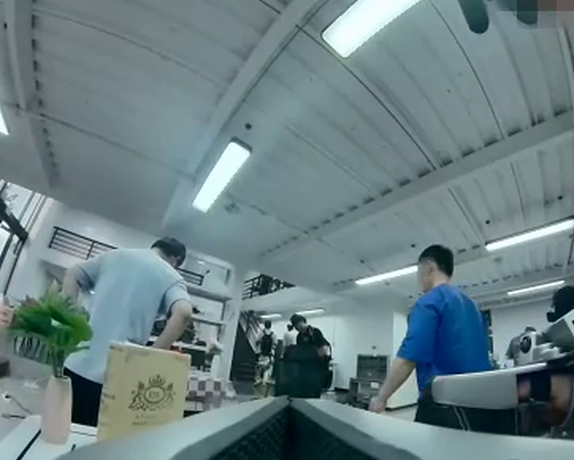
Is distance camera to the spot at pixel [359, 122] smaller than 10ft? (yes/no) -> Yes.
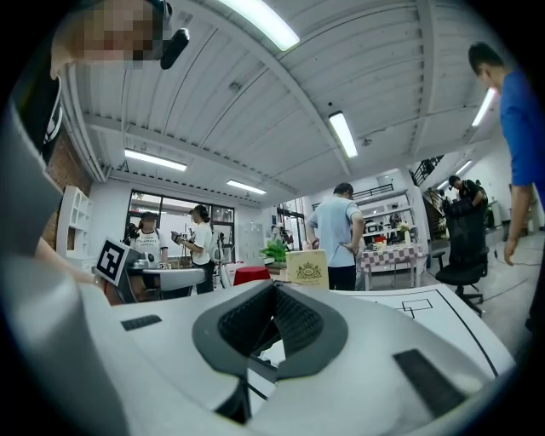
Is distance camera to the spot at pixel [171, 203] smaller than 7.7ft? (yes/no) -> No.
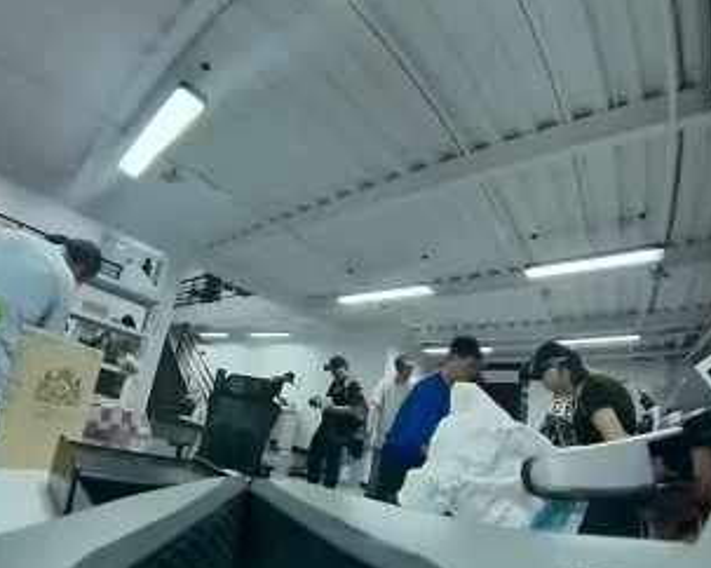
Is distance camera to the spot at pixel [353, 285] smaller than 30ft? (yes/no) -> Yes.
